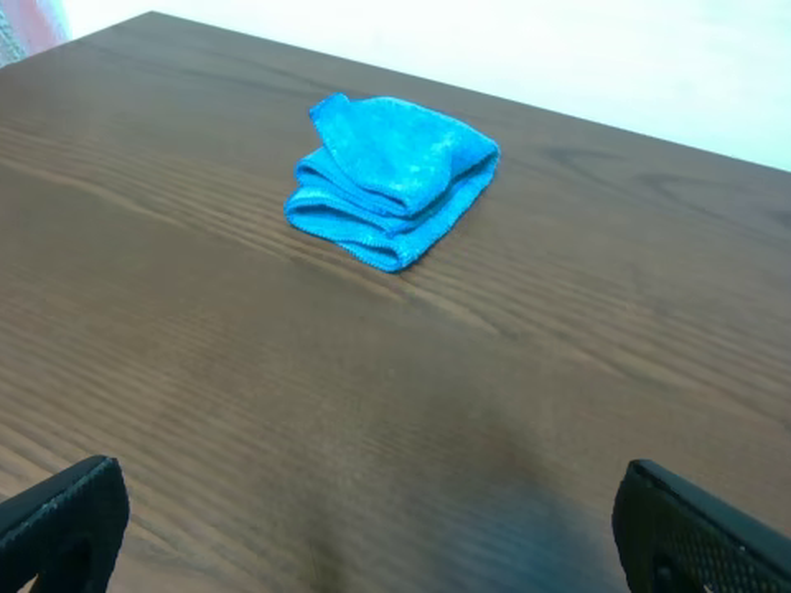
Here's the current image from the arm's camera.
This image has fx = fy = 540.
> Estimate the camera's range to the cloth seen at (397,173). Give it in inches.
About 14.6 inches.
> For my lab report, what is the width of the cloth seen at (397,173) in inches?
About 4.5 inches.
